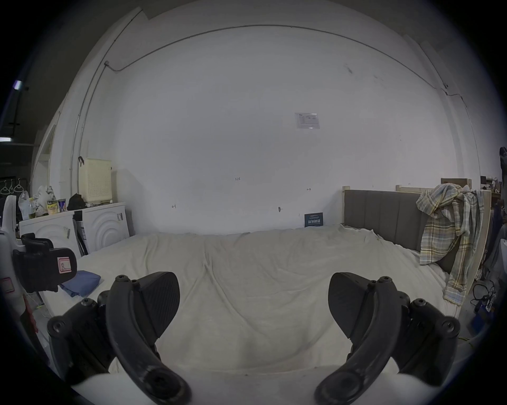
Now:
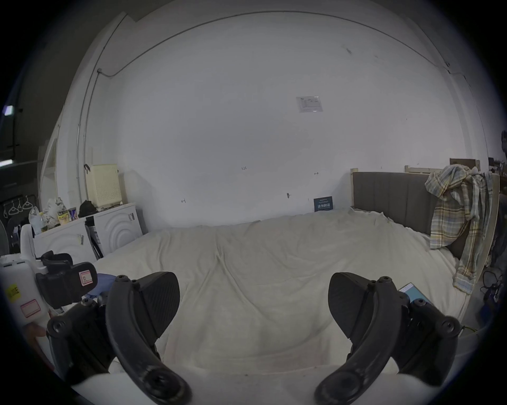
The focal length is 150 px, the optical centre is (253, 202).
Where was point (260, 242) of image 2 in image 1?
[249, 254]
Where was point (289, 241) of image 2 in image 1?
[279, 254]
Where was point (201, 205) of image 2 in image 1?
[191, 212]
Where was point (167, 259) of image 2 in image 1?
[153, 264]
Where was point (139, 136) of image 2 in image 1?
[136, 135]
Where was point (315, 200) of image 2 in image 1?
[306, 215]
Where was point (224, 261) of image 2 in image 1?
[212, 271]
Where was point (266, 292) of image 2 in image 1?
[254, 304]
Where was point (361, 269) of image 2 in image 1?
hidden
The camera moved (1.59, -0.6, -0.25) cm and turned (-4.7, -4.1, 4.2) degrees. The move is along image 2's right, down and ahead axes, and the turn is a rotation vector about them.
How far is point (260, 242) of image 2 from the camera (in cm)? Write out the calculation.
In image 1: (249, 254)
Lens distortion: small
Without the rotation = (249, 254) rotated by (4.7, 4.1, -4.2) degrees = (263, 240)
Disparity in x = 263 - 260 = 3 px, too small to triangulate
Depth ≈ 81.5 cm
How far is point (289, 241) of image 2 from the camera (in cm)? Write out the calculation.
In image 1: (279, 254)
Lens distortion: small
Without the rotation = (279, 254) rotated by (4.7, 4.1, -4.2) degrees = (293, 239)
Disparity in x = 293 - 289 = 4 px, too small to triangulate
Depth ≈ 75.9 cm
